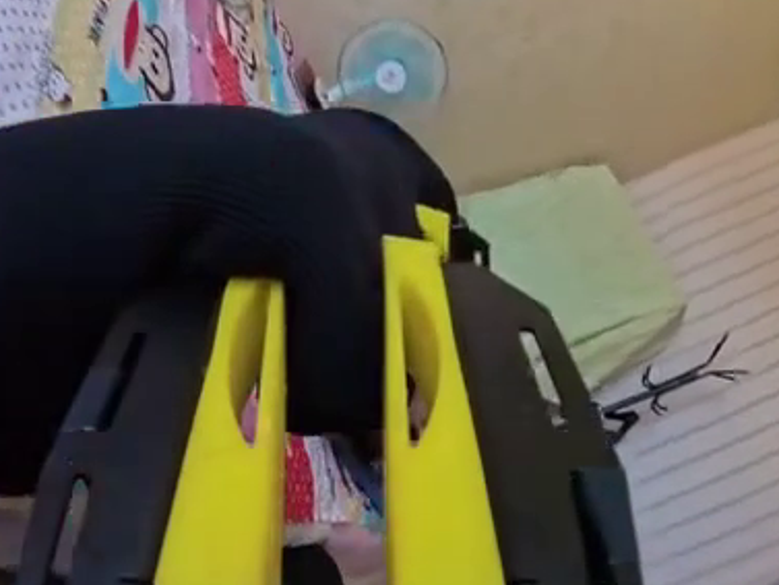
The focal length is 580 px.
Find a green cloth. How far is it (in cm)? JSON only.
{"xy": [575, 244], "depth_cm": 246.7}
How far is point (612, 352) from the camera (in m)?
2.296
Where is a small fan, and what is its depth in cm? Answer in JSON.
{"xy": [381, 65], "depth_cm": 174.6}
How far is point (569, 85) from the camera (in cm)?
225.6
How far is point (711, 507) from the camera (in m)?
2.072
